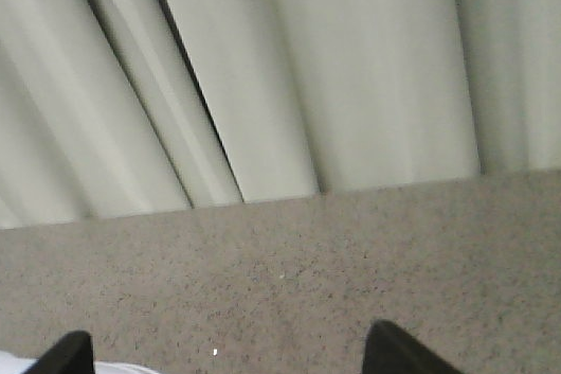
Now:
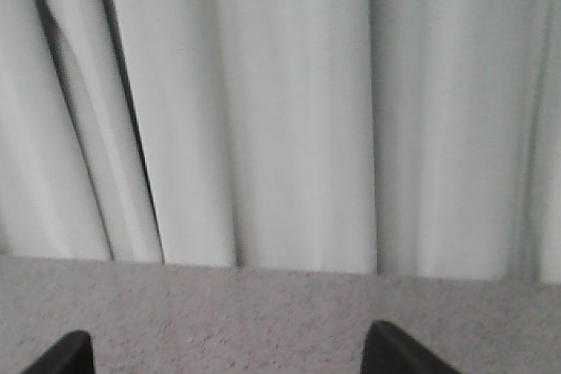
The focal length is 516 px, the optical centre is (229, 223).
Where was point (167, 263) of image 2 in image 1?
[247, 202]
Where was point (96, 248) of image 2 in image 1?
[174, 198]
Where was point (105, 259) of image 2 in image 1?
[184, 207]
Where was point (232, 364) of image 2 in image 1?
[330, 296]
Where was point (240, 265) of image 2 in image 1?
[324, 191]
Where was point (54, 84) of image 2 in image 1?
[100, 35]
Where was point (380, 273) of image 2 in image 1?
[485, 175]
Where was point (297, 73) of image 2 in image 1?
out of view
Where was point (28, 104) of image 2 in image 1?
[79, 62]
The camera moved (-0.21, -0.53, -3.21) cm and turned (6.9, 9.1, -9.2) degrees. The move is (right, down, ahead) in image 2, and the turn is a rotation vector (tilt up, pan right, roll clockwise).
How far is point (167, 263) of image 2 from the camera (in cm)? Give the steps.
In image 1: (247, 202)
Lens distortion: small
Without the rotation = (247, 202) rotated by (-6.9, -9.1, 9.2) degrees = (163, 261)
Disparity in x = 163 - 167 = -4 px, too small to triangulate
Estimated depth: about 67.5 cm
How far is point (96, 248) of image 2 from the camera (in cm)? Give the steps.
In image 1: (174, 198)
Lens distortion: small
Without the rotation = (174, 198) rotated by (-6.9, -9.1, 9.2) degrees = (89, 245)
Disparity in x = 89 - 96 = -7 px, too small to triangulate
Estimated depth: about 69.6 cm
